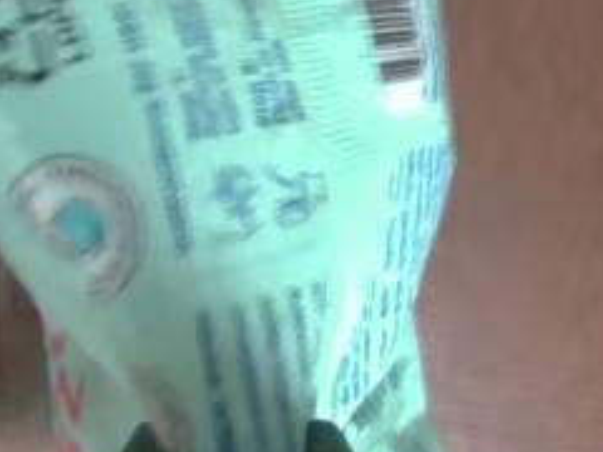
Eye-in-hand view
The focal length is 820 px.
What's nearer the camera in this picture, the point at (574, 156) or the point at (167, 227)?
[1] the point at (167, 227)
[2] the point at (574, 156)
[1]

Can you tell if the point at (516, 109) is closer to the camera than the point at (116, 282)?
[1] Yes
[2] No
[2]

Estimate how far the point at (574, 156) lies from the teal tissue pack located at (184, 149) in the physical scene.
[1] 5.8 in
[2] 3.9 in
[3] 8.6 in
[2]

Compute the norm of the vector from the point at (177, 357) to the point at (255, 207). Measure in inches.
0.7 in

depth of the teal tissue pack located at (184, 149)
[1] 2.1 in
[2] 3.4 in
[2]

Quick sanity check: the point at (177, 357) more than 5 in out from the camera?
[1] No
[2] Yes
[1]

